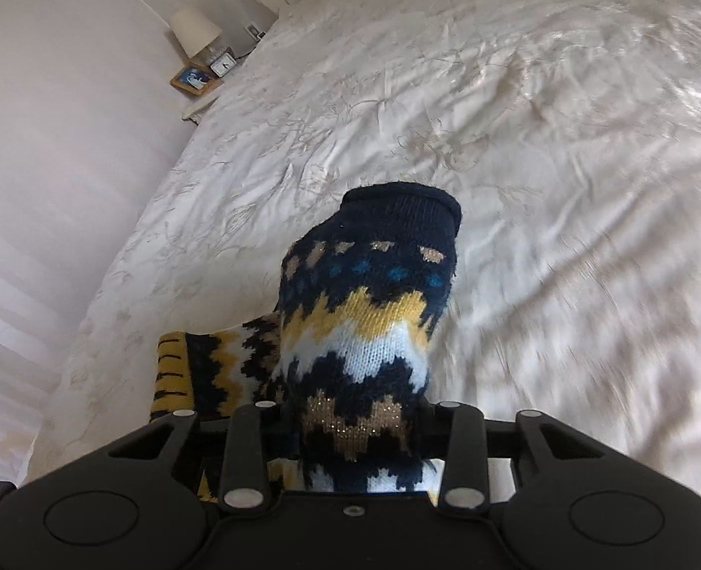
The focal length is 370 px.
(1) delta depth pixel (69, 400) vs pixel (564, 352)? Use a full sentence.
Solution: The depth gap between pixel (564, 352) and the farther pixel (69, 400) is 0.301 m.
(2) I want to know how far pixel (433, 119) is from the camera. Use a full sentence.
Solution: Pixel (433, 119) sits 0.399 m from the camera.
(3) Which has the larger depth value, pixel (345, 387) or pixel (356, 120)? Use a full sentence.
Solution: In terms of distance to the camera, between pixel (345, 387) and pixel (356, 120) the larger belongs to pixel (356, 120).
